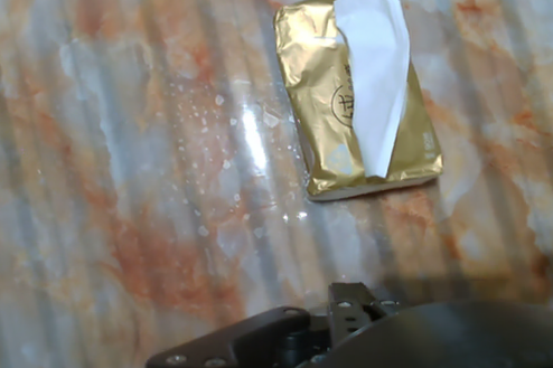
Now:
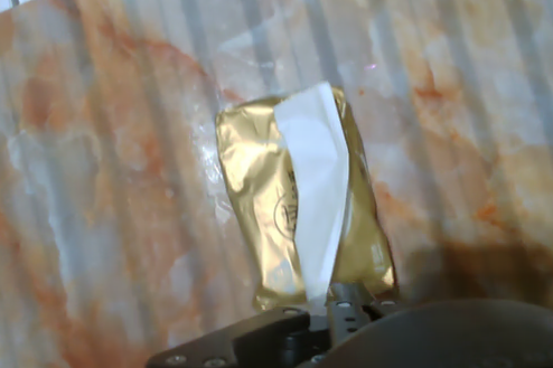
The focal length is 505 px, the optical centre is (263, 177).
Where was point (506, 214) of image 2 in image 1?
[540, 120]
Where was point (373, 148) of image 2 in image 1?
[417, 57]
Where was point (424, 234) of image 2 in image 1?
[465, 138]
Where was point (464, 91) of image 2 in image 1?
[502, 5]
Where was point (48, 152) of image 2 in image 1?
[101, 60]
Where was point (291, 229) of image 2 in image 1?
[348, 117]
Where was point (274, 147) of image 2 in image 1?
[332, 42]
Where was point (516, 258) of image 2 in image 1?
[549, 161]
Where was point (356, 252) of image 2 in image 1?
[410, 138]
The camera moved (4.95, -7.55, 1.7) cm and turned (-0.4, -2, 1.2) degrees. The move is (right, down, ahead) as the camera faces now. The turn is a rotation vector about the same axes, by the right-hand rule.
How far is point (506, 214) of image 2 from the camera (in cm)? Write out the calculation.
Same point in image 1: (540, 120)
Lens distortion: small
Without the rotation = (540, 120) rotated by (0.4, 2, -1.2) degrees = (562, 109)
Parallax in y = 109 - 214 = -105 px
Pixels from centre = 109 - 177 = -68 px
Depth = (focal length * move down - pixels from centre * move ahead) / parallax = (505 * (-7.55) - (-68) * 1.7) / (-105) = (-3812.75 - (-115.6)) / (-105) = -3697.15 / (-105) = 35.2 cm
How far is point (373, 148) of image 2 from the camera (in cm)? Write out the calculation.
Same point in image 1: (417, 57)
Lens distortion: small
Without the rotation = (417, 57) rotated by (0.4, 2, -1.2) degrees = (434, 48)
Parallax in y = 48 - 148 = -100 px
Pixels from centre = 48 - 177 = -129 px
Depth = (focal length * move down - pixels from centre * move ahead) / parallax = (505 * (-7.55) - (-129) * 1.7) / (-100) = (-3812.75 - (-219.3)) / (-100) = -3593.45 / (-100) = 35.9 cm
